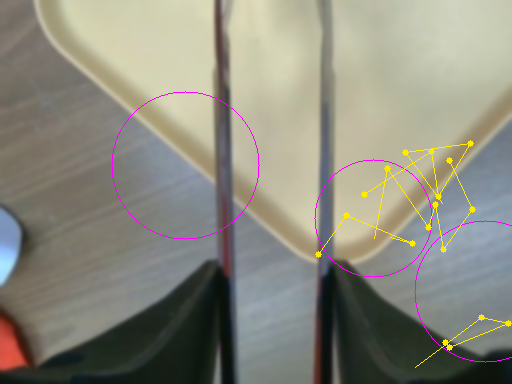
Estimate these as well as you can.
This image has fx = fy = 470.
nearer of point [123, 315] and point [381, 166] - point [381, 166]
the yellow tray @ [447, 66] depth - 21.8 cm
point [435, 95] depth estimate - 22.2 cm
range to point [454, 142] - 22.3 cm
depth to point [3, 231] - 27.4 cm
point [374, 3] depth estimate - 22.0 cm
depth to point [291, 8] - 22.8 cm
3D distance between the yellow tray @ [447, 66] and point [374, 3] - 4.5 cm
